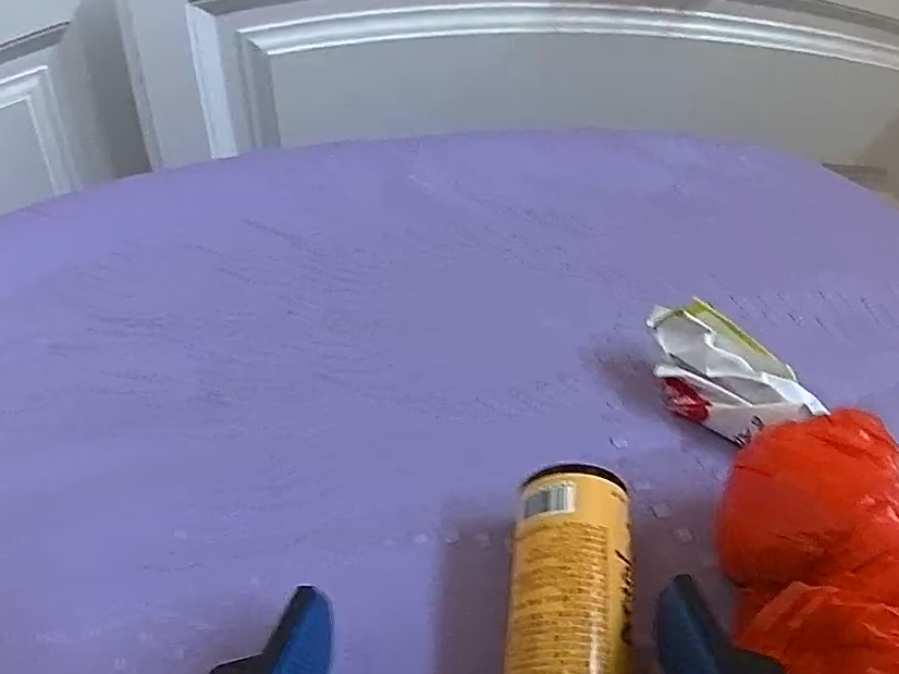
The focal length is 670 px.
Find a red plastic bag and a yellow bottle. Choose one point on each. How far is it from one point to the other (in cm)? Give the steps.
Red plastic bag: pixel (830, 560), depth: about 10.2 cm
Yellow bottle: pixel (568, 592), depth: about 11.7 cm
Gap across the image: about 4.5 cm
Depth gap = 11.7 - 10.2 = 1.5 cm
Straight-line distance = sqrt(gap across the image^2 + depth gap^2) = sqrt(4.5^2 + 1.5^2) = 4.7 cm
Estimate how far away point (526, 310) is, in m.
0.20
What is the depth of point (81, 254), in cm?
21.3
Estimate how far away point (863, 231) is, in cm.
25.0
